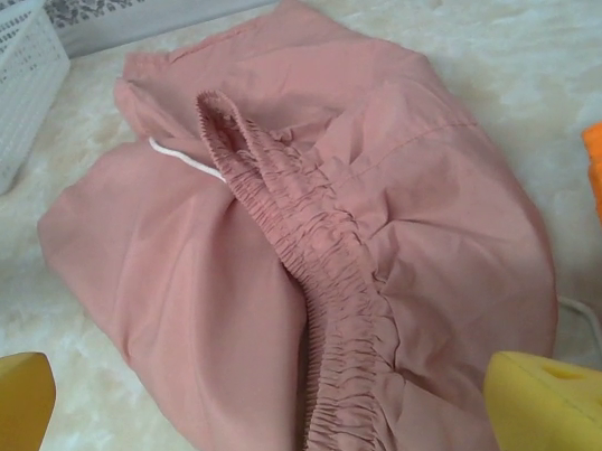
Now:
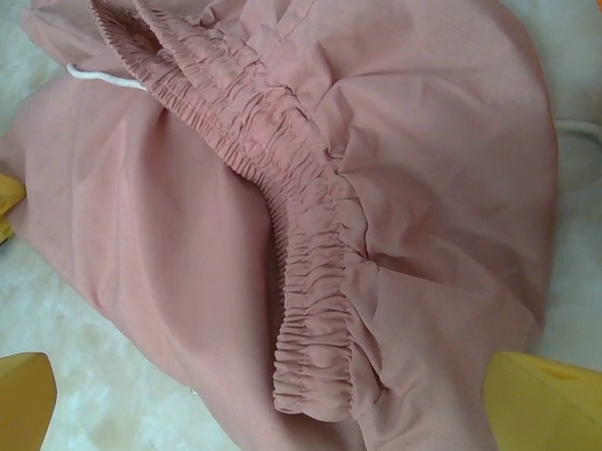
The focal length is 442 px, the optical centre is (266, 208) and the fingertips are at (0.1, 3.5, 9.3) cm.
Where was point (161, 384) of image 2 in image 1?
[168, 442]
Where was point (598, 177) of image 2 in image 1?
[586, 349]
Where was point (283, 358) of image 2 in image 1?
[315, 439]
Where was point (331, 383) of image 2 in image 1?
out of view
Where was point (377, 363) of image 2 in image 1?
out of view
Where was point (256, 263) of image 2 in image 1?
[293, 351]
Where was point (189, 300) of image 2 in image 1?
[231, 369]
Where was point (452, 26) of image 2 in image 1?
[490, 204]
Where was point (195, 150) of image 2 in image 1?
[252, 240]
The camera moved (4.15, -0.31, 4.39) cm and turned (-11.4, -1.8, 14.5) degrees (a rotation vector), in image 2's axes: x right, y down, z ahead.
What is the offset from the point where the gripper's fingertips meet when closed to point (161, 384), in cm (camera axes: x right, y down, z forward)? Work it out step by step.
In image 1: (168, 442)
Lens distortion: small
Corrected for the turn = (168, 442) rotated by (11.4, 1.8, -14.5) degrees = (236, 352)
Parallax in x = 236 - 161 = 75 px
Pixels from centre = 236 - 266 = -30 px
Depth = (focal length × move right - pixels from centre × move ahead) / parallax = (442 × 4.15 - (-30) × 4.39) / 75 = (1834.3 - (-131.7)) / 75 = 1966 / 75 = 26.2 cm
Right of the camera = (x - centre x) × depth / focal length = (161 - 266) × 26.2 / 442 = -6.2 cm
Down from the camera = (y - centre y) × depth / focal length = (384 - 208) × 26.2 / 442 = 10.4 cm
From the fingertips = (right, down, depth) - fingertips = (-6.2, 10.4, 26.2) - (0.1, 3.5, 9.3) = (-6.3, 6.9, 16.9) cm
Between the fingers? no
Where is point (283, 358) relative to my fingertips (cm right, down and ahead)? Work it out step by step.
In image 1: (315, 439)
Lens distortion: small
Corrected for the turn = (315, 439) rotated by (11.4, 1.8, -14.5) degrees = (367, 319)
Parallax in x = 367 - 283 = 84 px
Pixels from centre = 367 - 266 = 101 px
Depth = (focal length × move right - pixels from centre × move ahead) / parallax = (442 × 4.15 - 101 × 4.39) / 84 = (1834.3 - 443.39) / 84 = 1390.91 / 84 = 16.6 cm
Right of the camera = (x - centre x) × depth / focal length = (283 - 266) × 16.6 / 442 = 0.6 cm
Down from the camera = (y - centre y) × depth / focal length = (358 - 208) × 16.6 / 442 = 5.6 cm
From the fingertips = (right, down, depth) - fingertips = (0.6, 5.6, 16.6) - (0.1, 3.5, 9.3) = (0.5, 2.1, 7.3) cm
Between the fingers? no
